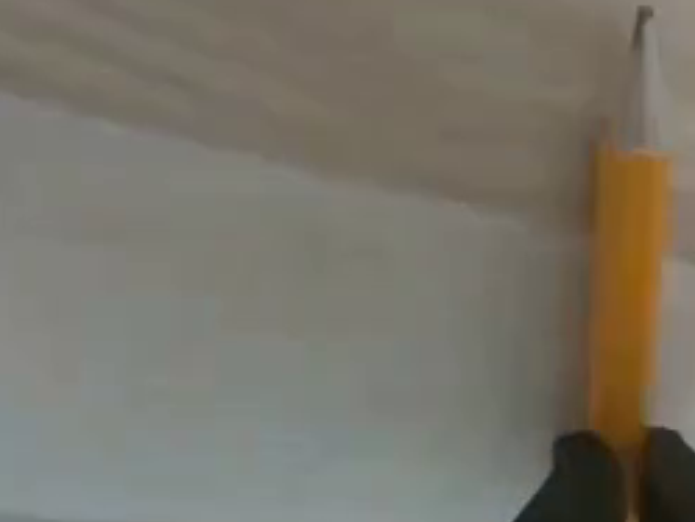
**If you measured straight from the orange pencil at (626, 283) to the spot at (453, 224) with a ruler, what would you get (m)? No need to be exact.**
It's about 0.02 m.

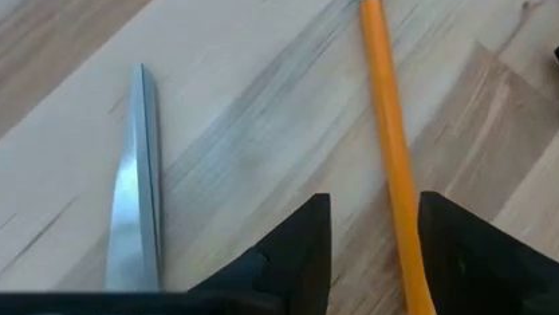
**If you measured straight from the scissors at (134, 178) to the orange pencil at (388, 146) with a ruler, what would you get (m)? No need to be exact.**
It's about 0.07 m.

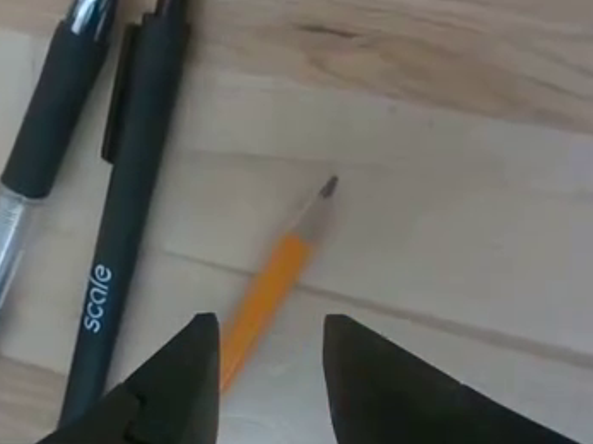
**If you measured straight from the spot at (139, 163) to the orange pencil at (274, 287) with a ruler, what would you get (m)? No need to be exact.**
It's about 0.04 m.

